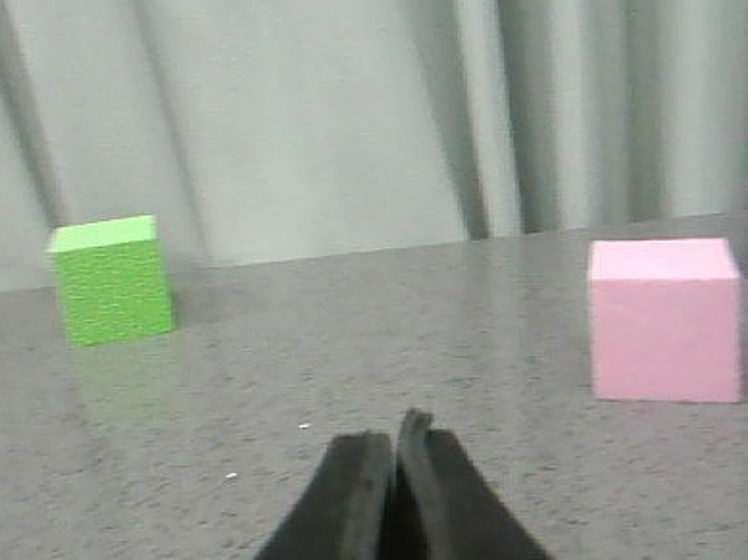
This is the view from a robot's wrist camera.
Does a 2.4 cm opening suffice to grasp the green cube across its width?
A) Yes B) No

B

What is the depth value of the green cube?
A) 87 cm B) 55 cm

B

